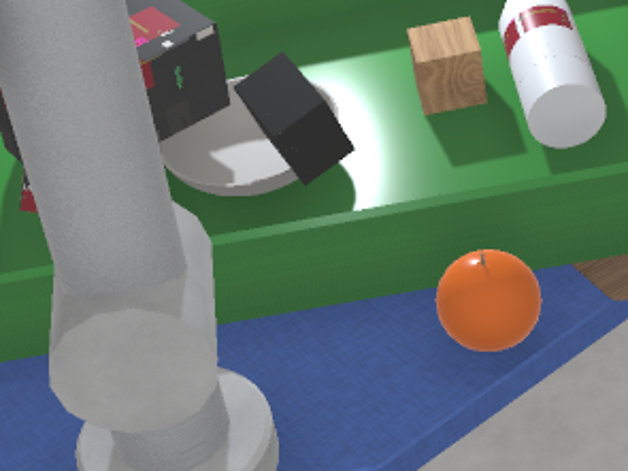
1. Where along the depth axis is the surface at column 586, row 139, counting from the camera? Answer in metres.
1.30
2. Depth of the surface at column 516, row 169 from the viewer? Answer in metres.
1.29
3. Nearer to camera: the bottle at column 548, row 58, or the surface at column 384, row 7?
bottle at column 548, row 58
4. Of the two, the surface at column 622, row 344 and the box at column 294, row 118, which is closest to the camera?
box at column 294, row 118
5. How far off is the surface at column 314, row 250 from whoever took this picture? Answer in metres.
1.17
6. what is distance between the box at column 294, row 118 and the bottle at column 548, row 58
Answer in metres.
0.21
